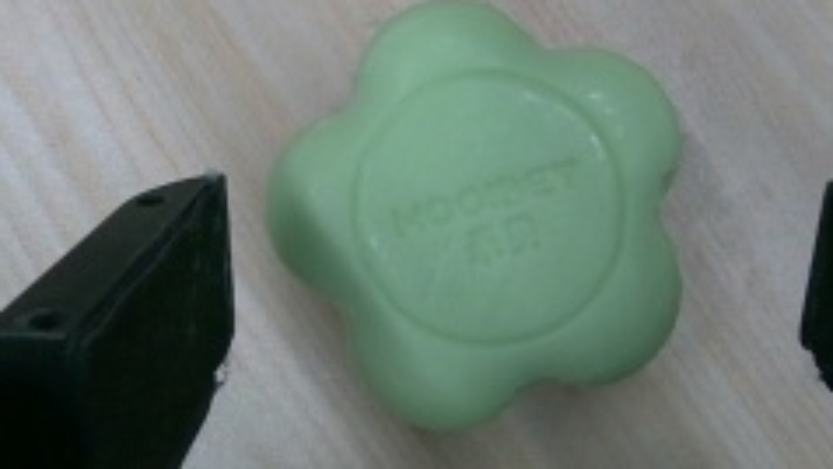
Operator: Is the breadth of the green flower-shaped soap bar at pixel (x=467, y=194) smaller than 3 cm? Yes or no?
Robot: No.
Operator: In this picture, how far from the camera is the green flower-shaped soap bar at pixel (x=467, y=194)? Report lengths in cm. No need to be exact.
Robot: Depth: 11 cm.
